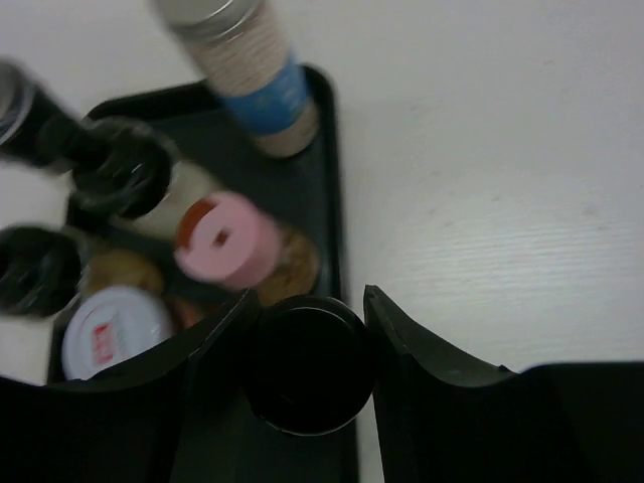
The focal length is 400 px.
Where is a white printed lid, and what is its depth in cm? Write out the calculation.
Location: (119, 322)
Edges: (62, 350), (160, 302)
Span in the image = √((160 − 62)² + (350 − 302)²) = 109 px
Actual span ≈ 6.3 cm
Distance = focal length × actual span ÷ span in the image = 400 × 6.3 ÷ 109 = 23.1 cm
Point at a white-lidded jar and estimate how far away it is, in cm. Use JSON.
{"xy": [235, 40], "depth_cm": 20.4}
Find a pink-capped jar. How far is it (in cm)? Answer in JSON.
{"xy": [231, 246], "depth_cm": 20.3}
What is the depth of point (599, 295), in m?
0.258
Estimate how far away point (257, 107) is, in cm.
25.5
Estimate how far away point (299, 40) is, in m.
0.355
